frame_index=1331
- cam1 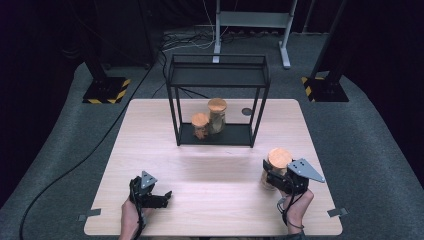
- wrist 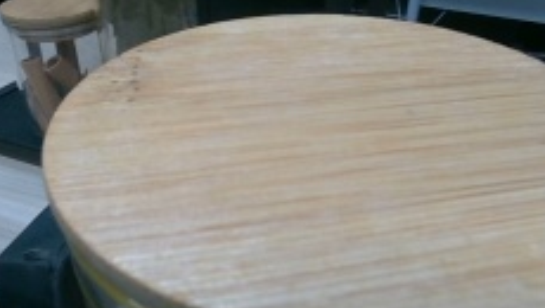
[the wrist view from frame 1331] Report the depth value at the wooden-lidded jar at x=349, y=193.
0.060 m
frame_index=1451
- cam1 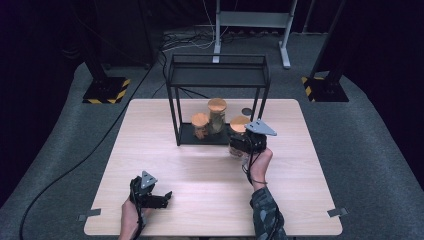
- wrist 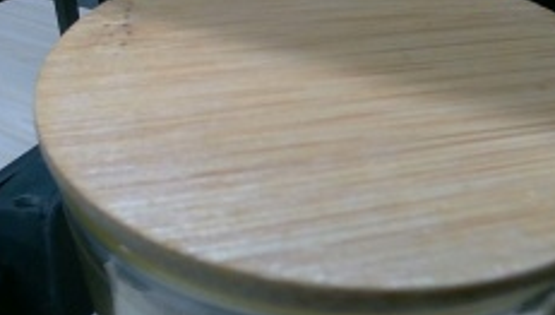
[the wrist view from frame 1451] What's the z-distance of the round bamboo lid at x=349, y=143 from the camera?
0.060 m
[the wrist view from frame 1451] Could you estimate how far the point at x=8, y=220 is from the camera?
0.074 m
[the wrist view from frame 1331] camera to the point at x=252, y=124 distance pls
0.071 m
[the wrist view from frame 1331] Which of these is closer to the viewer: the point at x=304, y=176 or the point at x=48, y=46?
the point at x=304, y=176
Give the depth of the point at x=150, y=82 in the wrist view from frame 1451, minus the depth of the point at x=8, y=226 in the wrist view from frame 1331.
-0.243 m
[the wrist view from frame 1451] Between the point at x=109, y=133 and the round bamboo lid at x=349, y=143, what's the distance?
0.028 m
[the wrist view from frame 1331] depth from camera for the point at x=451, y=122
0.074 m
